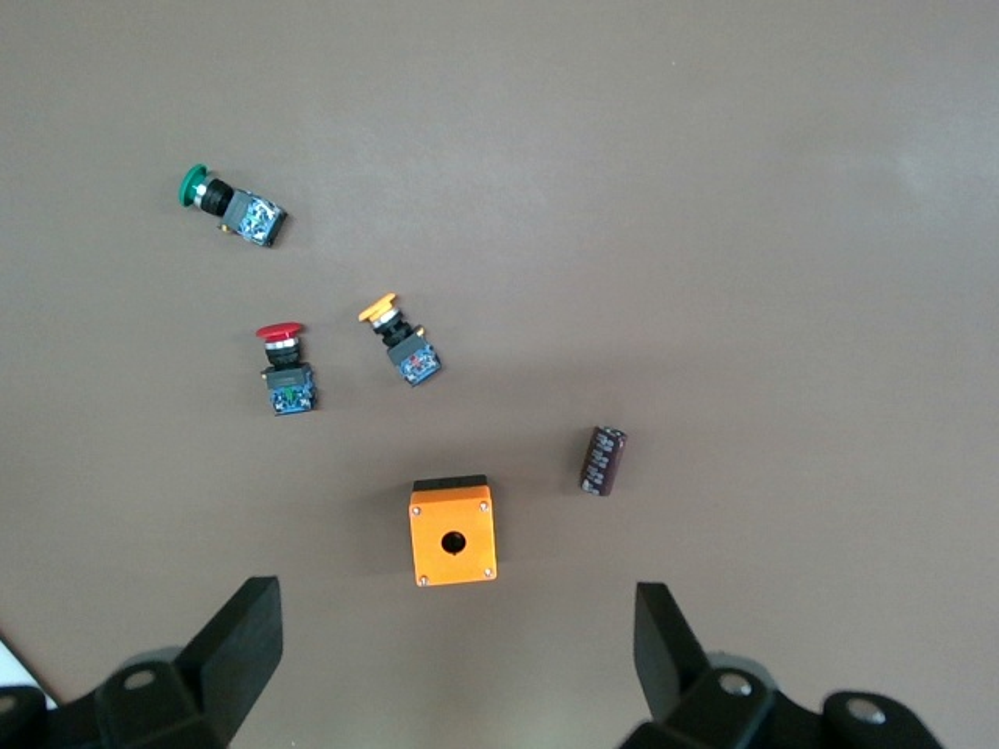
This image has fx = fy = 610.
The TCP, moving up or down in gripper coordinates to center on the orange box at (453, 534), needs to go 13 cm down.
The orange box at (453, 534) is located 39 cm from the end effector's fingertips.
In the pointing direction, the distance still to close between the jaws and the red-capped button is 37 cm.
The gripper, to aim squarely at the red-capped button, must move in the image up.
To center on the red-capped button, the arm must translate left.
